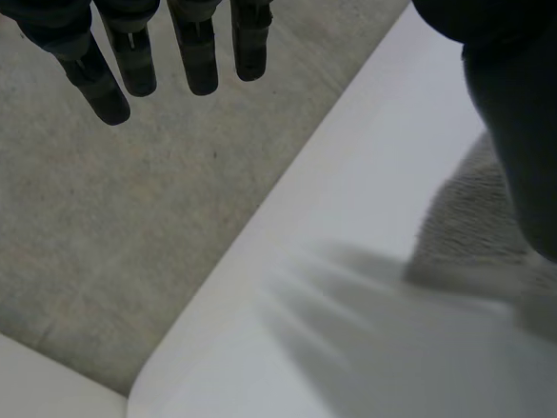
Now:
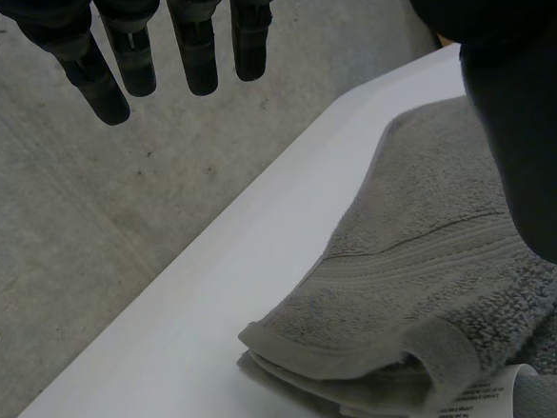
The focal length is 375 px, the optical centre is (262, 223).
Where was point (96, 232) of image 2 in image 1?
[279, 46]
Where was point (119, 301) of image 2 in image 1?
[312, 118]
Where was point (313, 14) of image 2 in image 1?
out of view
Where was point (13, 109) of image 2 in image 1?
out of view
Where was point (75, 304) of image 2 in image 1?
[273, 123]
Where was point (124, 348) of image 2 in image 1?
[342, 140]
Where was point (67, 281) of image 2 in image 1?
[261, 100]
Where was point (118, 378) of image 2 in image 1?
[353, 156]
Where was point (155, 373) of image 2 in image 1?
[408, 129]
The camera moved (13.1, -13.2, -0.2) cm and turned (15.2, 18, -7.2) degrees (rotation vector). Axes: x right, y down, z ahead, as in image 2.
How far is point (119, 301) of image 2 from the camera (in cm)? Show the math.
Match in image 1: (312, 118)
Lens distortion: small
Without the rotation = (312, 118) rotated by (-15.2, -18, 7.2) degrees = (199, 220)
Shift in y = 220 - 301 = -81 px
Pixels from centre = 220 - 223 = -3 px
Depth = (focal length * move down - pixels from centre * move ahead) / shift = (375 * (-13.2) - (-3) * (-0.2)) / (-81) = (-4950 - 0.6) / (-81) = -4950.6 / (-81) = 61.1 cm
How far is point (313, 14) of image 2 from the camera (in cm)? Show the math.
Match in image 1: out of view, so can't triangulate
Depth ~ 91.9 cm
